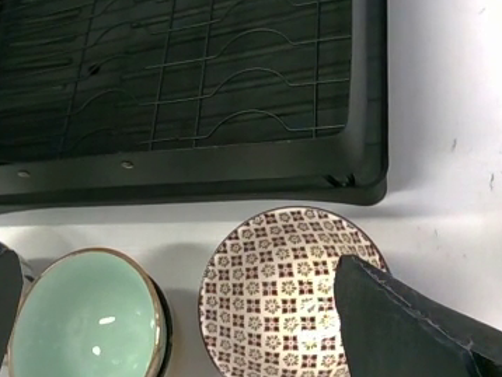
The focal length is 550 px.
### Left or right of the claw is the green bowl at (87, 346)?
Left, that's it.

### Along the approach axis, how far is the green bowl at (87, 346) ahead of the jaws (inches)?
About 3.6 in, forward only.

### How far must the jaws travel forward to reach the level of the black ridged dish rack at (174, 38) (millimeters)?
About 355 mm along the axis.

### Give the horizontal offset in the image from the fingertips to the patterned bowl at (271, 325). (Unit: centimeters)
5.6 cm right to line up with the patterned bowl at (271, 325).

